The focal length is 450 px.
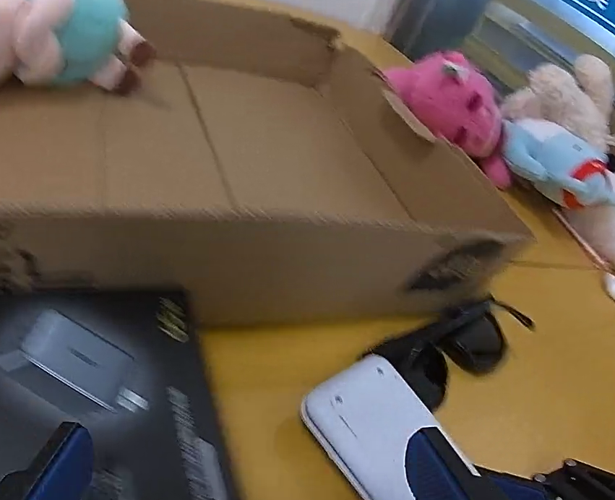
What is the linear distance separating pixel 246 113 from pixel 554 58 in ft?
2.313

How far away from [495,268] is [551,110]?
455 mm

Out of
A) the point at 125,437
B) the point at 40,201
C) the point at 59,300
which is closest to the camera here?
the point at 125,437

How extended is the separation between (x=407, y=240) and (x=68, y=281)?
0.155 metres

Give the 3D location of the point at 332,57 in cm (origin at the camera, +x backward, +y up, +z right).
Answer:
(-50.0, 23.1, 3.5)

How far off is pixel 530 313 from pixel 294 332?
26.5 cm

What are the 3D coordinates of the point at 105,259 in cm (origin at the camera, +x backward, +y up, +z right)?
(-15.4, -0.2, -7.4)

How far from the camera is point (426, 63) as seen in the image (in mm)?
677

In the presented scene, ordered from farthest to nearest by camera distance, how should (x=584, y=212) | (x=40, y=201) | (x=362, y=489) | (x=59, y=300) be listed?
(x=584, y=212), (x=40, y=201), (x=362, y=489), (x=59, y=300)

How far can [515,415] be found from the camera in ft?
0.924

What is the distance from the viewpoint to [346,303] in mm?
250

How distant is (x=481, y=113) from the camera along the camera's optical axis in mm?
511

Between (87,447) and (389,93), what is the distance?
1.277ft

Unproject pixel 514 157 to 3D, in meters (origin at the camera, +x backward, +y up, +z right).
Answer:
(-0.552, 0.131, 0.283)

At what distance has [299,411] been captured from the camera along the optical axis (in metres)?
0.213

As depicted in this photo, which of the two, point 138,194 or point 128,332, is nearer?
point 128,332

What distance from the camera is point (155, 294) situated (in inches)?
6.81

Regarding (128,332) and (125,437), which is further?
(128,332)

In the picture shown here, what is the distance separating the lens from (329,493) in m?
0.188

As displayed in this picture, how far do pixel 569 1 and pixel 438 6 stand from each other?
37.9 cm

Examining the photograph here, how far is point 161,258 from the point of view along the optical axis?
0.165 metres

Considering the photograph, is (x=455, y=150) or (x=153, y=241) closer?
(x=153, y=241)

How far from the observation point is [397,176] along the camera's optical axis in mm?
405
